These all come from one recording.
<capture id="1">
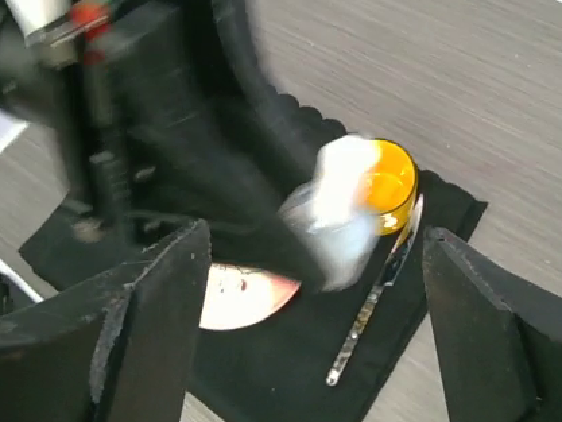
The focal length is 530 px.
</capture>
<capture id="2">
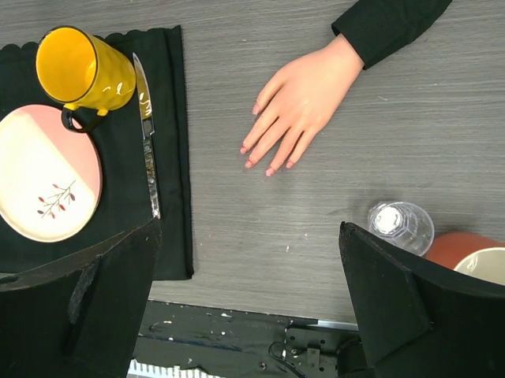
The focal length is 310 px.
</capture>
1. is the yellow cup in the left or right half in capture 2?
Left.
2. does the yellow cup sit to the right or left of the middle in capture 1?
Right.
